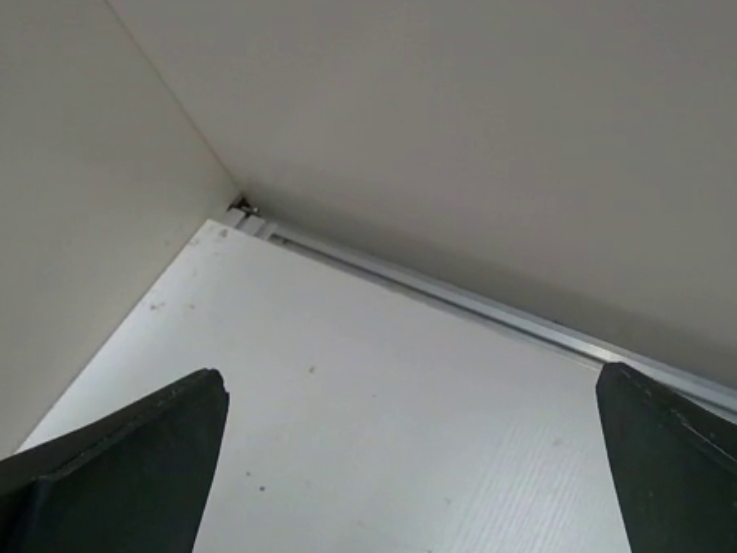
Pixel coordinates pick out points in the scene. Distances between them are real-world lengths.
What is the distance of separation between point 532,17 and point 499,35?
0.03 m

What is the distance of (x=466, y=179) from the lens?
0.47 meters

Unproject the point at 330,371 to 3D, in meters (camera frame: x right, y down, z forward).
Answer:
(-0.031, 0.081, 0.557)

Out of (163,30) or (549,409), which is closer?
(549,409)

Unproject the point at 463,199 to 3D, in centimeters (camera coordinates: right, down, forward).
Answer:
(7.3, -5.8, 49.1)

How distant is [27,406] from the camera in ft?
1.99

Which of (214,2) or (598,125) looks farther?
(214,2)

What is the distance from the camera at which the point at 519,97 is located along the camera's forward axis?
0.37 metres

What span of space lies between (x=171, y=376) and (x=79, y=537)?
0.54m

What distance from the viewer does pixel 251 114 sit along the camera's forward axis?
57.1 cm

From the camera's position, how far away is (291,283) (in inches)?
24.68

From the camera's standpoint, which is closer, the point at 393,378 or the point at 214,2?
the point at 214,2

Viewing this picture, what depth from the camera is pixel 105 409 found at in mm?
606

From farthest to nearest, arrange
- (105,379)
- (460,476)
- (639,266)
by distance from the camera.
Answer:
(105,379) > (460,476) > (639,266)

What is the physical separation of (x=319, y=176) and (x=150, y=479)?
0.49 meters

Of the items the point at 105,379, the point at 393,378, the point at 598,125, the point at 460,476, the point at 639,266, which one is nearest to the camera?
the point at 598,125

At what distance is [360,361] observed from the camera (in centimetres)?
55.5

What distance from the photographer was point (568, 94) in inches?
13.73

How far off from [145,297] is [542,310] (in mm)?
391

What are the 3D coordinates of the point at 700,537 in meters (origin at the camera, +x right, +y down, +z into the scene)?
(0.048, 0.038, 0.088)

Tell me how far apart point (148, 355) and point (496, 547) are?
1.206ft

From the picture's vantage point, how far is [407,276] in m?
0.61

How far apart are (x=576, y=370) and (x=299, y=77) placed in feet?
1.00
